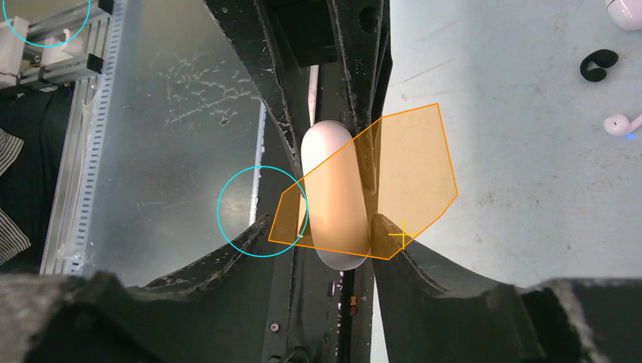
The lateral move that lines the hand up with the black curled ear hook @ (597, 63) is 23.8 cm to the right.
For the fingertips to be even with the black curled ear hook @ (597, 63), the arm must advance 17.5 cm.
